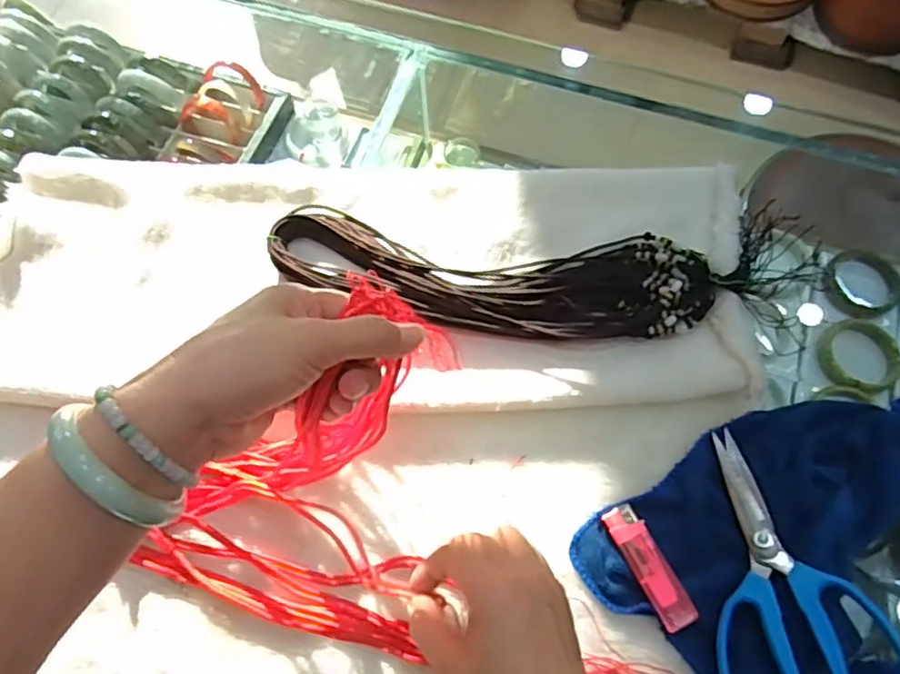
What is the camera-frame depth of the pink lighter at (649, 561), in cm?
41.1
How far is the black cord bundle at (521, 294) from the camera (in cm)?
47.5
